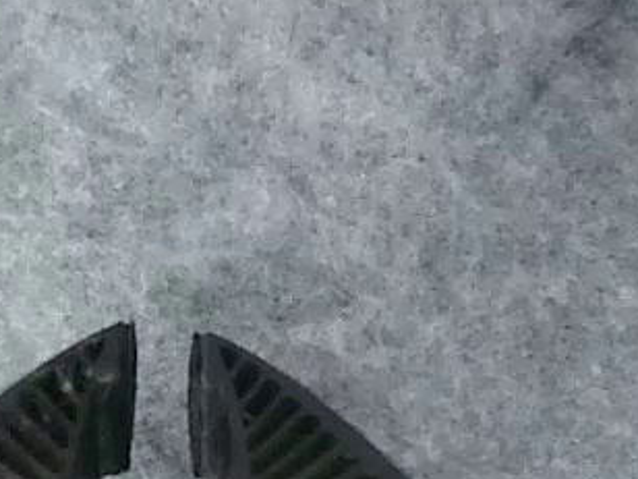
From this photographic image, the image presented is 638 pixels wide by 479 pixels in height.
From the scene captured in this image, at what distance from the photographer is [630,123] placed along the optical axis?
0.158 m

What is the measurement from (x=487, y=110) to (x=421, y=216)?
2.1 centimetres

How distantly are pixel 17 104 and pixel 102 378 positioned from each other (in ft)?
0.157

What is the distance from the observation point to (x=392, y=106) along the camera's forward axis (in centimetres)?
15.1

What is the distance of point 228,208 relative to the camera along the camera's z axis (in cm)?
14.4

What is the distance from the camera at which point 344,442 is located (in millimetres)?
110

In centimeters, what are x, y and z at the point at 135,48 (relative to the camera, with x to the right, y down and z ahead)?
(-2.8, -3.0, 14.2)

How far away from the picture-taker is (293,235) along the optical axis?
146 millimetres

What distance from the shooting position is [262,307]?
0.475 feet

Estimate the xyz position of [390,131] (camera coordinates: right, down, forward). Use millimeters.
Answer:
(11, -17, 150)

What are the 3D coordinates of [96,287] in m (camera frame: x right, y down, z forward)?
(-0.034, 0.007, 0.139)

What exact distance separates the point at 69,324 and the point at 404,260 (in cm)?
5.3

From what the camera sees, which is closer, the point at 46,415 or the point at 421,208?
the point at 46,415

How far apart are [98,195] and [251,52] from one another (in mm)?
33

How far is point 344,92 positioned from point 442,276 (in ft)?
0.109

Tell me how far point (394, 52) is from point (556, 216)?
37 mm

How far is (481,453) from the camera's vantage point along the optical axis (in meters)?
0.151

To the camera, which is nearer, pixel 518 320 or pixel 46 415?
pixel 46 415

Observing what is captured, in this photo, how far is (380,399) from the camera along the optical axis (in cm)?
14.8

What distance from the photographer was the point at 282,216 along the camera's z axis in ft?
0.479
